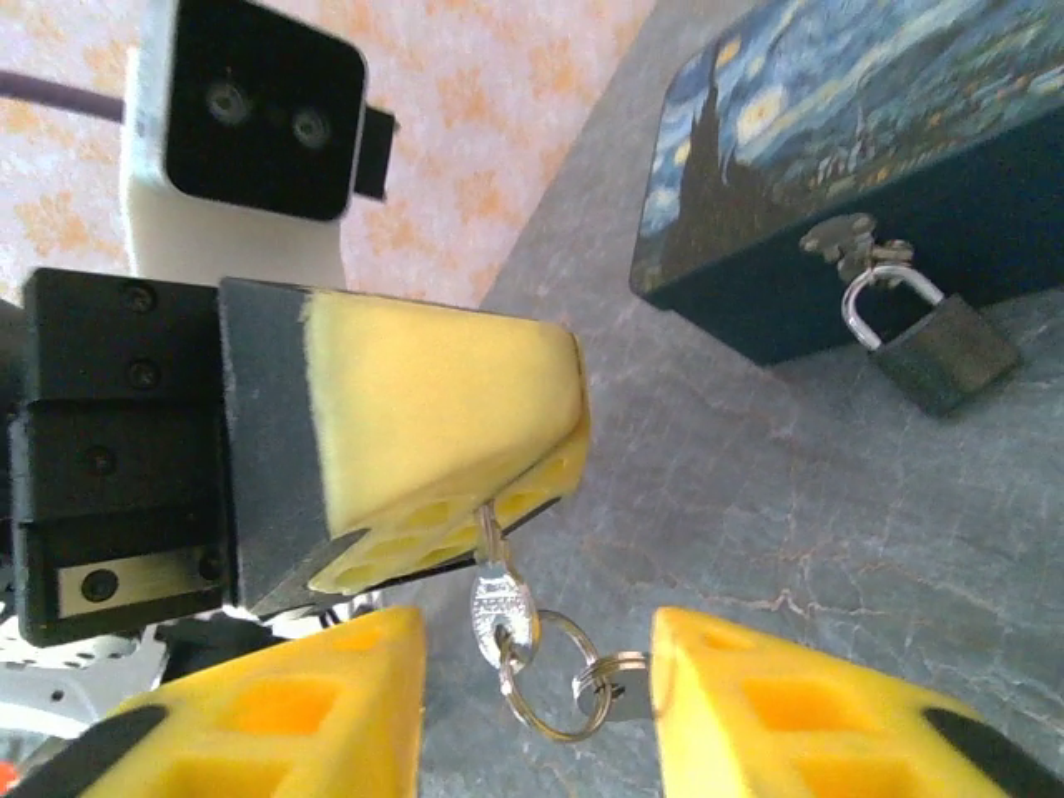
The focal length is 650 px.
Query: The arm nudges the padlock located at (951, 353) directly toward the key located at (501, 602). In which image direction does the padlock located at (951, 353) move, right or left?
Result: left
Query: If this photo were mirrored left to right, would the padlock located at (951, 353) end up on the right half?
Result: no
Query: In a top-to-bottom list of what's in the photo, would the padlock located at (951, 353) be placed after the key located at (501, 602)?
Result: no
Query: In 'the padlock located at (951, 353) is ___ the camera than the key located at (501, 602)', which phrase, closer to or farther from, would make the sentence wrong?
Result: closer to
